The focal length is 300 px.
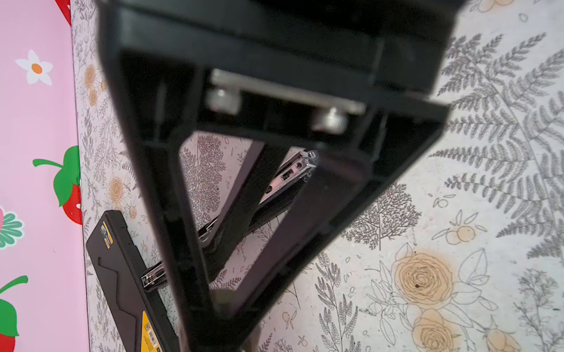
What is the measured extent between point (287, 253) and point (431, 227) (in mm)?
213

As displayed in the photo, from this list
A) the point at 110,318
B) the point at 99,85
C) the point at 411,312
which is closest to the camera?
the point at 411,312

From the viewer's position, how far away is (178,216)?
60mm

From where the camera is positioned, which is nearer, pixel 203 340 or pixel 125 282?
pixel 203 340

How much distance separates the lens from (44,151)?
0.489m

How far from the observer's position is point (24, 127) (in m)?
0.466

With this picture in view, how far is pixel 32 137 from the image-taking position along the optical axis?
0.475 meters

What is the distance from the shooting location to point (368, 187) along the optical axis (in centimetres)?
7.1

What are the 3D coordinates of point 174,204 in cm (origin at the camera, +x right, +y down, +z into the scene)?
(-2.2, 0.6, 5.8)

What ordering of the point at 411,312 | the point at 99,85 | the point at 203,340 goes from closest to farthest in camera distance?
the point at 203,340
the point at 411,312
the point at 99,85

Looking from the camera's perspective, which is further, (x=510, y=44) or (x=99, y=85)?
(x=99, y=85)

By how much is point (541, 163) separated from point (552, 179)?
0.038ft

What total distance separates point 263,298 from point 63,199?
0.593 meters

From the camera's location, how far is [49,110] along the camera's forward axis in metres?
0.510

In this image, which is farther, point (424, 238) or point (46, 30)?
point (46, 30)

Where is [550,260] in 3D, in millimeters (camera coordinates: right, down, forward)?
(167, 52, 228)

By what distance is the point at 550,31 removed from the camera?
0.238 m

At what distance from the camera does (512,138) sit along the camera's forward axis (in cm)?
24.1

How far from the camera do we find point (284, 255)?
76 millimetres

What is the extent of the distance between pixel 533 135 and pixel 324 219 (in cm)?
22.6

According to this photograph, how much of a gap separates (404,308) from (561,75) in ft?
0.585

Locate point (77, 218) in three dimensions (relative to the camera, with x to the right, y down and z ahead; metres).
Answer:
(-0.406, 0.078, 0.521)

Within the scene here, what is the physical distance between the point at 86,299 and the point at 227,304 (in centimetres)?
58.2
